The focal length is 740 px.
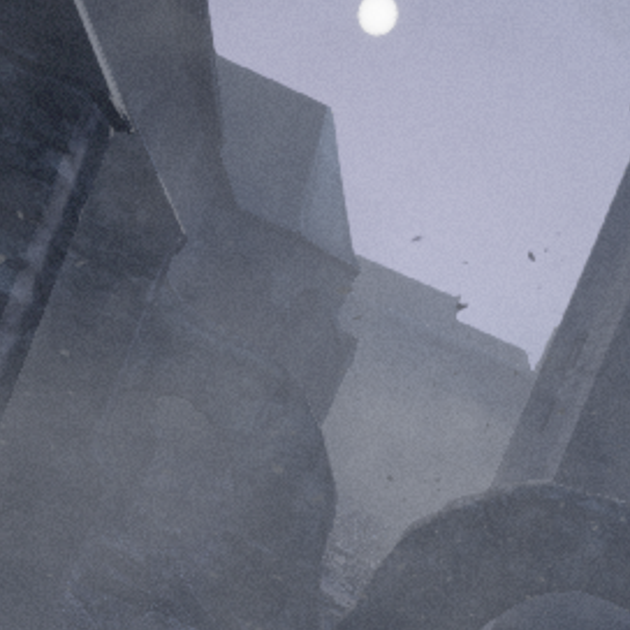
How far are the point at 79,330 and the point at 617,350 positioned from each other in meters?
11.9

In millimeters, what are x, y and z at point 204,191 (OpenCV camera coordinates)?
(-2592, -2838, 17416)

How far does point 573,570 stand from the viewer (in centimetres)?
929

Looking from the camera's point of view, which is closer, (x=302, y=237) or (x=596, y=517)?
(x=596, y=517)

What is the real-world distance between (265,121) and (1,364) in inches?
809

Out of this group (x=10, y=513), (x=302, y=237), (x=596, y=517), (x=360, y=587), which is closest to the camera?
(x=10, y=513)

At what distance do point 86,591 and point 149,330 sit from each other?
12.3 feet

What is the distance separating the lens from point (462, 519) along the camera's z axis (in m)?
9.35

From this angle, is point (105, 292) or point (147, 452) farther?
point (147, 452)

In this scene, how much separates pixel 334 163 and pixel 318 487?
1538 cm

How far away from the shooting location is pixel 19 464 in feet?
25.8

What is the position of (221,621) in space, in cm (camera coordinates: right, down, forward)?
(-135, 441, 1035)

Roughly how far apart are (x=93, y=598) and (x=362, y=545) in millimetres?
12007

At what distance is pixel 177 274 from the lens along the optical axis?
60.6 feet

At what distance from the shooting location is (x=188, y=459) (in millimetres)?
20531

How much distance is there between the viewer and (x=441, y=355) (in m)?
41.0

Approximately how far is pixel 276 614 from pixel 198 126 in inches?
303

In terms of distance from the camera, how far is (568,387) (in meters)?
16.9

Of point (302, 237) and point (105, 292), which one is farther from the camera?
point (302, 237)

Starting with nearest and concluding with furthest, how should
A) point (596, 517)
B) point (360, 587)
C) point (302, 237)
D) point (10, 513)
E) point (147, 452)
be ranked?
point (10, 513), point (596, 517), point (147, 452), point (360, 587), point (302, 237)

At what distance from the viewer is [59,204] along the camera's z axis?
3937mm

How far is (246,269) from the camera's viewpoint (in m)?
21.6

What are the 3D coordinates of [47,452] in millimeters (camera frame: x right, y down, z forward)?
(-2899, 1509, 7874)
